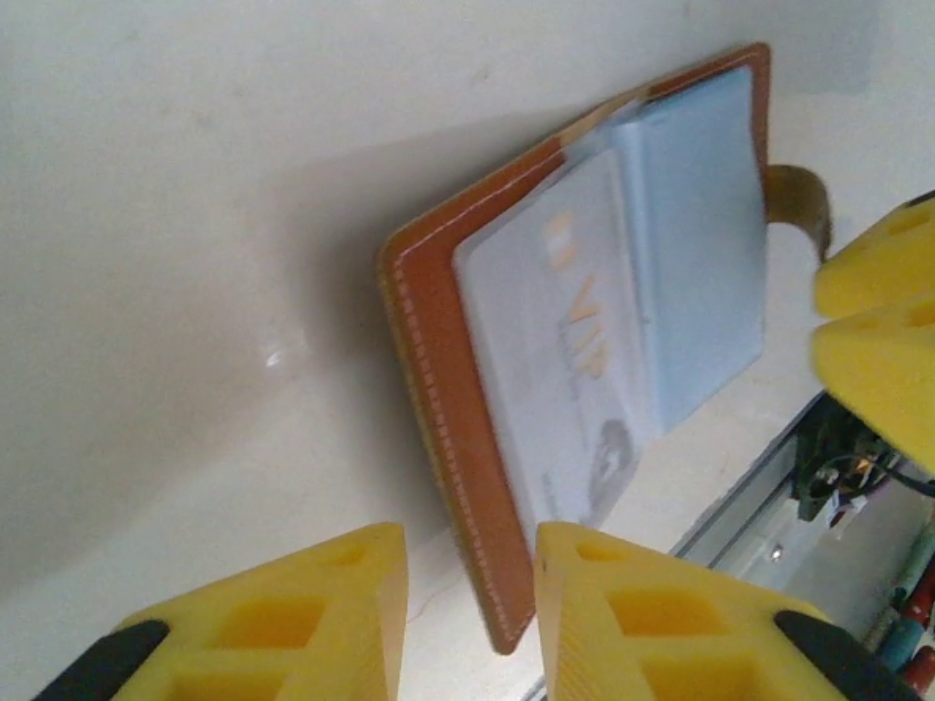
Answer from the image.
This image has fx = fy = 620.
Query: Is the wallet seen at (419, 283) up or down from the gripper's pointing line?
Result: For pointing at the wallet seen at (419, 283), the required vertical shift in the end effector's frame is up.
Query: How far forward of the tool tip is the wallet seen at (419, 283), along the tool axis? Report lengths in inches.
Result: The along-axis distance from the fingertips to the wallet seen at (419, 283) works out to 1.2in.
